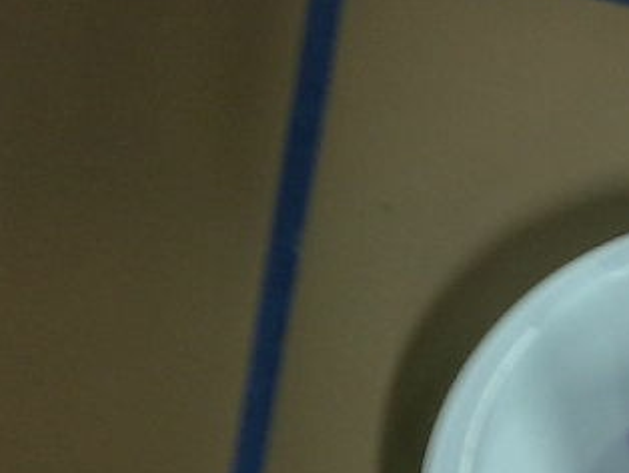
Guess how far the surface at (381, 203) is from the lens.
274 millimeters

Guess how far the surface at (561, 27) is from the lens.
262 millimeters

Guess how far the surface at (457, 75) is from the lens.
267 millimeters

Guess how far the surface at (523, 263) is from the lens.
274 millimeters

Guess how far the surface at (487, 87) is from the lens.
267 millimeters

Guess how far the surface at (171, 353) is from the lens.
287 millimeters

